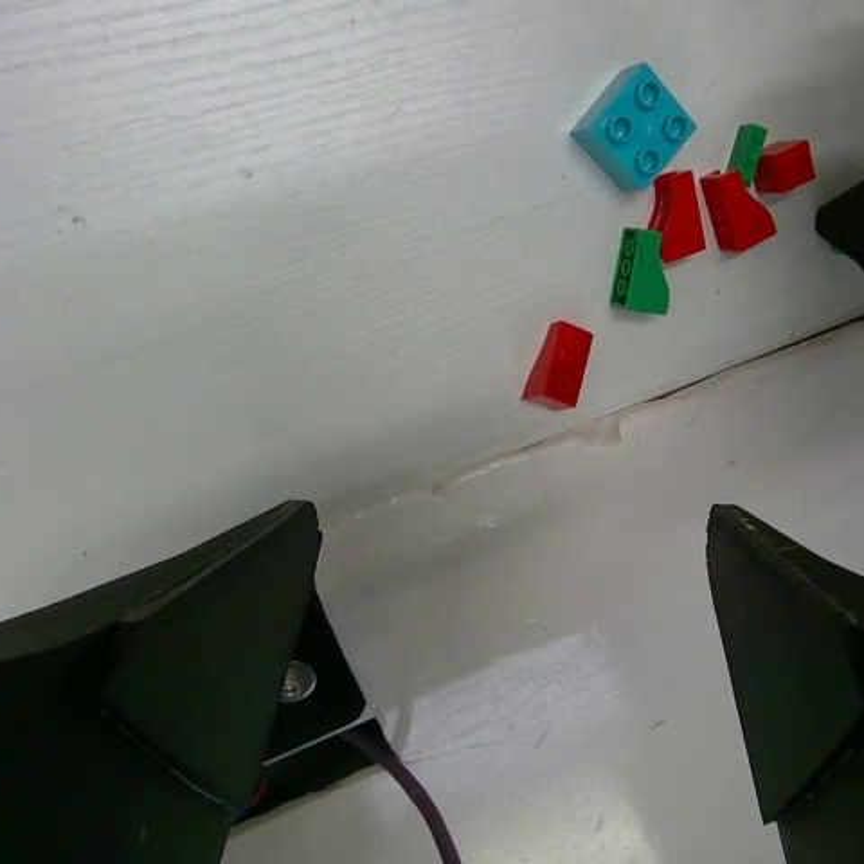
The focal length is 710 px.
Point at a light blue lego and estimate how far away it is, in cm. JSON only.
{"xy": [638, 126], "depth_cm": 25.6}
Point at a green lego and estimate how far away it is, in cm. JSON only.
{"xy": [641, 288], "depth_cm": 28.1}
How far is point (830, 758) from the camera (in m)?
0.087
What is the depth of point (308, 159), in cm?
24.2
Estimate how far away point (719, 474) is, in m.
0.335
